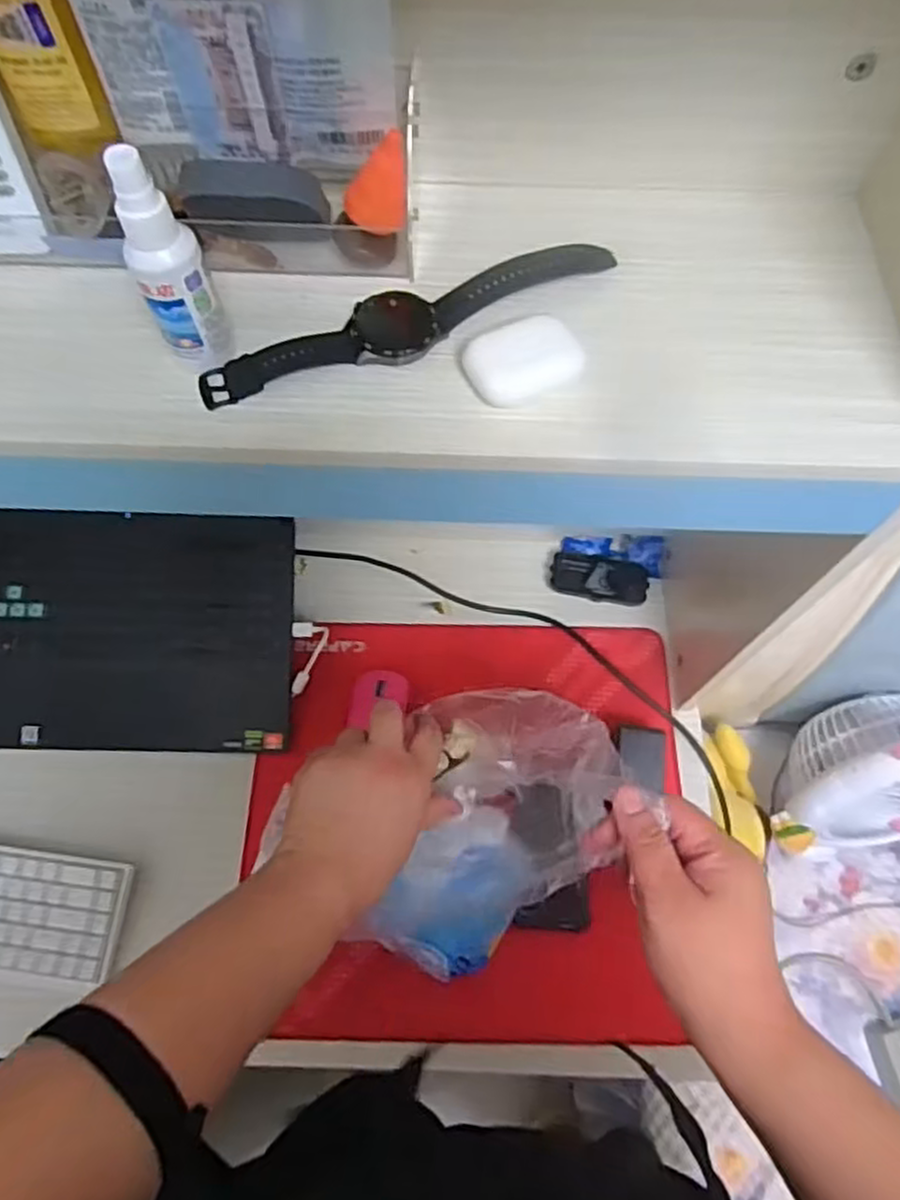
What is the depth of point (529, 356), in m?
0.375
